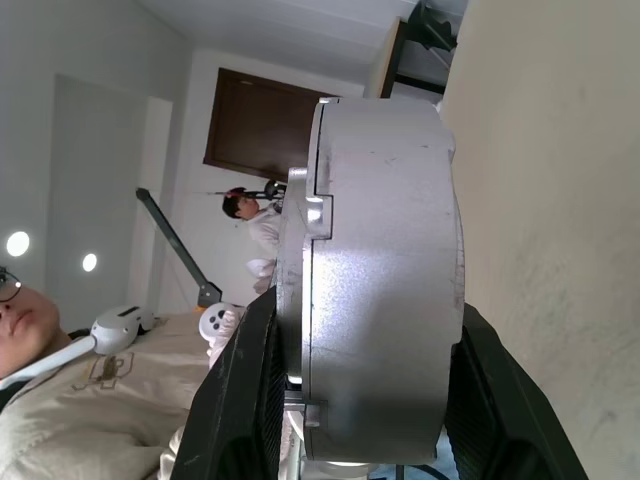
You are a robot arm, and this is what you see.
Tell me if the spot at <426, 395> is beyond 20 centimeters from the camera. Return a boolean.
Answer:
False
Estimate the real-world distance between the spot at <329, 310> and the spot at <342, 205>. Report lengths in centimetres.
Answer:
2 centimeters.
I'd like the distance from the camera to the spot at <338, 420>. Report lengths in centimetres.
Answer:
7 centimeters.
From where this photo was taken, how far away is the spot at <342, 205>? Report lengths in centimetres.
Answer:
7 centimeters.
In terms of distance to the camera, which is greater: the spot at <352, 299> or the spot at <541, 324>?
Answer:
The spot at <541, 324>.
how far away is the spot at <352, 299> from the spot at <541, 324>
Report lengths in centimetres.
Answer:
25 centimeters.
